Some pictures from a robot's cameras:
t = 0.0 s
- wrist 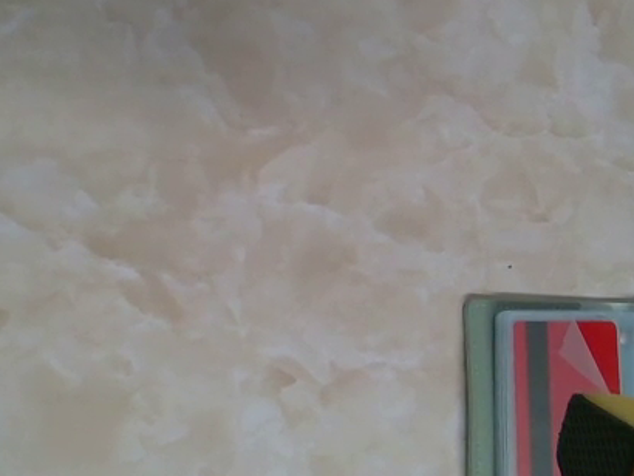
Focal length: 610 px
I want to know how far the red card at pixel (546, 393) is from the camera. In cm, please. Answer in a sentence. The estimated depth of the red card at pixel (546, 393) from the camera is 28.4 cm.
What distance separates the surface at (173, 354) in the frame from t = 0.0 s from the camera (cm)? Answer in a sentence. The depth of the surface at (173, 354) in the frame from t = 0.0 s is 25.4 cm.
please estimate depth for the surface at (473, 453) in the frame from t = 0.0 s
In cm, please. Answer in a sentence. Along the camera's viewing axis, the surface at (473, 453) in the frame from t = 0.0 s is 28.1 cm out.
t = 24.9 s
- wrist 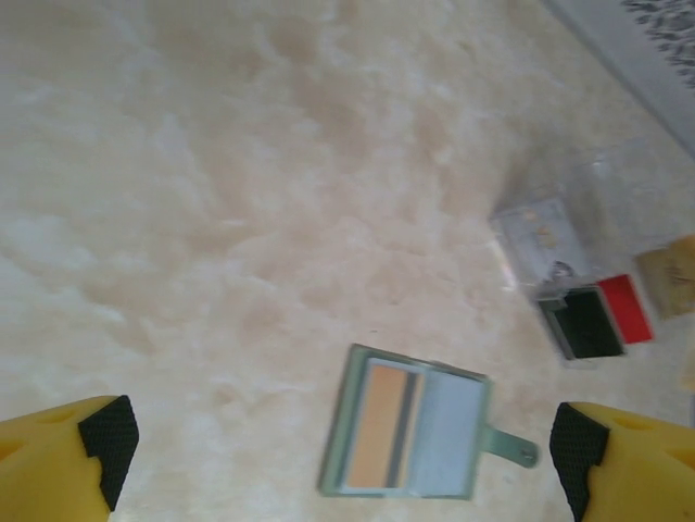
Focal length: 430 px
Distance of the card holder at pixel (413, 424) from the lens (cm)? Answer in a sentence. From the lens, the card holder at pixel (413, 424) is about 33.1 cm away.
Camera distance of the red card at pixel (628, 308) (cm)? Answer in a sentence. Along the camera's viewing axis, the red card at pixel (628, 308) is 40.6 cm out.
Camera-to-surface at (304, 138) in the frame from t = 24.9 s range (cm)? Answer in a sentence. By my estimate, the surface at (304, 138) in the frame from t = 24.9 s is 29.4 cm from the camera.
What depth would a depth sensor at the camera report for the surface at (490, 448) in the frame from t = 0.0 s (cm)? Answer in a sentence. Measured from the camera, the surface at (490, 448) in the frame from t = 0.0 s is 28.2 cm away.
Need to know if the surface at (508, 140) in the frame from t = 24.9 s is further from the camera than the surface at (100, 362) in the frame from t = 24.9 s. yes
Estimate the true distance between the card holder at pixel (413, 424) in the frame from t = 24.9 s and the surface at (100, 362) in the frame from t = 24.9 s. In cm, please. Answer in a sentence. The vector from the card holder at pixel (413, 424) in the frame from t = 24.9 s to the surface at (100, 362) in the frame from t = 24.9 s has a length of 22.4 cm.
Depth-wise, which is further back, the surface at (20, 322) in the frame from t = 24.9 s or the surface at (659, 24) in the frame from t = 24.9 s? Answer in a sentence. Of the two, the surface at (20, 322) in the frame from t = 24.9 s and the surface at (659, 24) in the frame from t = 24.9 s, the farther is the surface at (659, 24) in the frame from t = 24.9 s.
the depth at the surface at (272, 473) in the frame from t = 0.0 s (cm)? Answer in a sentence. The surface at (272, 473) in the frame from t = 0.0 s lies at roughly 26.2 cm from the camera.
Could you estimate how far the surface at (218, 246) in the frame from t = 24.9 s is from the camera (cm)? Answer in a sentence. The depth of the surface at (218, 246) in the frame from t = 24.9 s is 26.1 cm.
